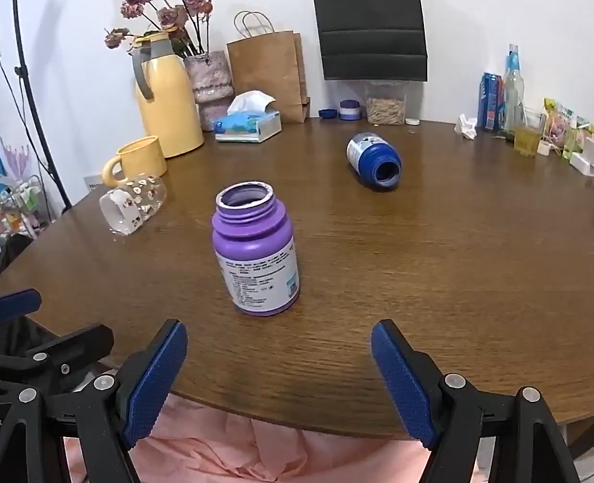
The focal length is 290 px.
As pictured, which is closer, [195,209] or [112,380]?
[112,380]

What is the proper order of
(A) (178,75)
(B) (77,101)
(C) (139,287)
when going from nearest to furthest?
(C) (139,287), (A) (178,75), (B) (77,101)

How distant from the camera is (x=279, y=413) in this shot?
17.4 centimetres

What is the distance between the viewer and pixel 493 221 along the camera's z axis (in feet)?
1.068

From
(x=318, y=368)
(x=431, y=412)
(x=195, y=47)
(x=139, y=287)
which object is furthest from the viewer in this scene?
(x=195, y=47)

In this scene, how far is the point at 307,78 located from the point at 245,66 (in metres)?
0.184

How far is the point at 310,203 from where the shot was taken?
1.297 ft

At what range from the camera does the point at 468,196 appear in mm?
382

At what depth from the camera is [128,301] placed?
271 millimetres

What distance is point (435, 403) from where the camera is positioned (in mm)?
67

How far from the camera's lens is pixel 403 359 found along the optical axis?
3.43 inches

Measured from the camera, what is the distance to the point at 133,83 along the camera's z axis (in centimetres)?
87.5

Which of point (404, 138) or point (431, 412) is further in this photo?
point (404, 138)

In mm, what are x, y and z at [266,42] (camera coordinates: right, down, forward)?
(-75, -547, 673)

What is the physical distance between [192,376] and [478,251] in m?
0.308

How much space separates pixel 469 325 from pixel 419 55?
60.6cm

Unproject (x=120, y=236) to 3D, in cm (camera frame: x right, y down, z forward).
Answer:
(-26.2, -0.8, 38.1)

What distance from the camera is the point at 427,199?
381 millimetres

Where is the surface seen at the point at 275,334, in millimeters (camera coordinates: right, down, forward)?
(-17, 76, 230)

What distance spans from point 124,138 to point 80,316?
1.058 metres

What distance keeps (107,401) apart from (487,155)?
2.243 ft

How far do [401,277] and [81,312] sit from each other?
13.52 inches

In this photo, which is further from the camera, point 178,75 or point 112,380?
point 178,75
